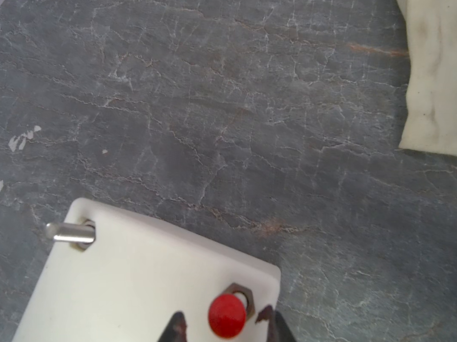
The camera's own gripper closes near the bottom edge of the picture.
1. How big is the gap between the gripper tips and the red sleeve at <227, 320> in cm?
It measures 0.3 centimetres.
